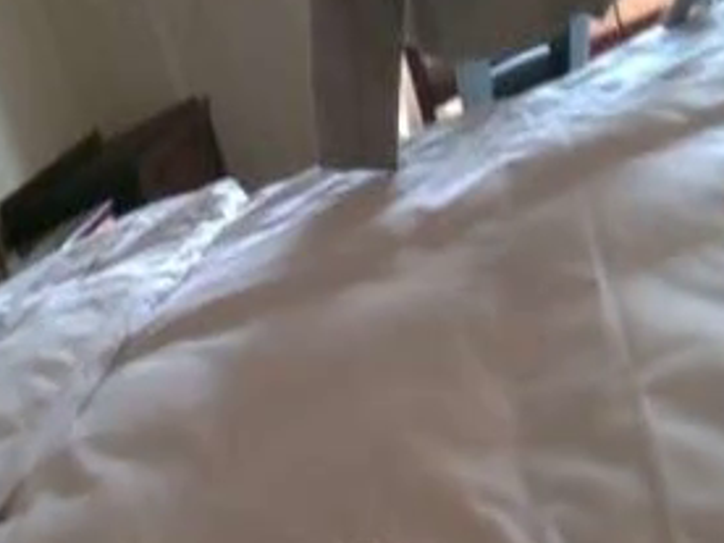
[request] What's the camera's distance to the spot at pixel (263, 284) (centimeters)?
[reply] About 108.2 cm.
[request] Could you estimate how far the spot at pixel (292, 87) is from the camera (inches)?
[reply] 132.3 in, roughly.
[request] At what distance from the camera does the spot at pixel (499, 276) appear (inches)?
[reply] Close to 31.8 in.
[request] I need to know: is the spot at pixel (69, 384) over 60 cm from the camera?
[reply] yes
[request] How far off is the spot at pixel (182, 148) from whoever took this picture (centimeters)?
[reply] The camera is 305.9 cm from the spot at pixel (182, 148).
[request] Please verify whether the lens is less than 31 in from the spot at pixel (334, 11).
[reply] no
